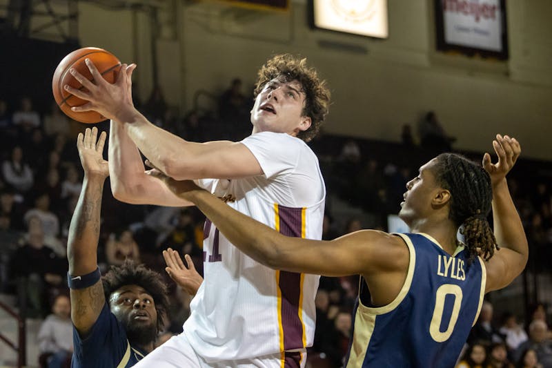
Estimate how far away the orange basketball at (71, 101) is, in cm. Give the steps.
Edges: (86, 47), (86, 124)
True size ~ 30.2 cm
Size in the image = 124 - 47 = 77 px
Focal length ~ 850 px
Depth = focal length * true size / size in the image = 850 * 30.2 / 77 = 333.4 cm
